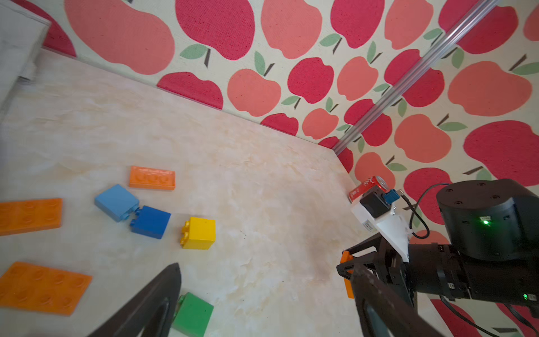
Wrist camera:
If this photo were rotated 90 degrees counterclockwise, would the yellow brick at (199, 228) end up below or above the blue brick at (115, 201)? above
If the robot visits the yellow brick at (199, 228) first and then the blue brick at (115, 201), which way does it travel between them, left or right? left
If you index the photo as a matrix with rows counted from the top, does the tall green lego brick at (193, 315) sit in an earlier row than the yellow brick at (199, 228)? no
